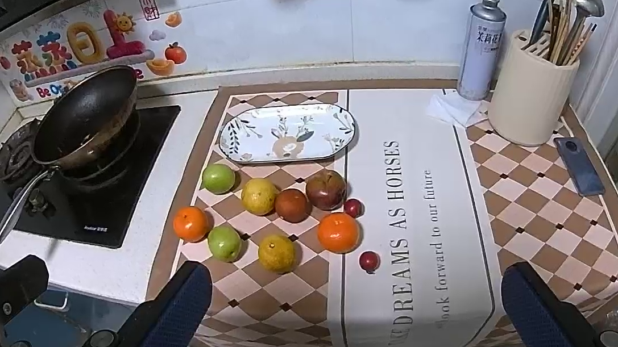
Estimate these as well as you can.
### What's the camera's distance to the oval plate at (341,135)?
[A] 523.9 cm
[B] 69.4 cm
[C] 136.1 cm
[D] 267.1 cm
B

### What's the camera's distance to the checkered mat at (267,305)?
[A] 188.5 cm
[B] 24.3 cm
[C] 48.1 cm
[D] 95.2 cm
C

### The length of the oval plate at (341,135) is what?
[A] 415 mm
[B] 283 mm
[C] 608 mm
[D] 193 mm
B

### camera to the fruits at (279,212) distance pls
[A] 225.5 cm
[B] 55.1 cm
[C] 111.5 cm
B

